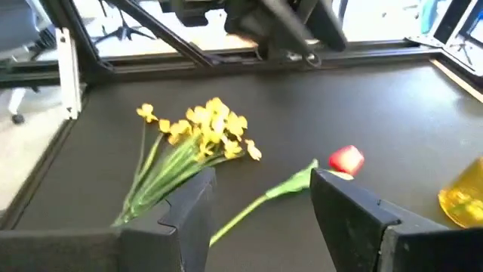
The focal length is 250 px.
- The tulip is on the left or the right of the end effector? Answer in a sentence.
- The answer is right.
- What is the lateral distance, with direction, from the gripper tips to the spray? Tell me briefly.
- Something like 7.5 cm to the left.
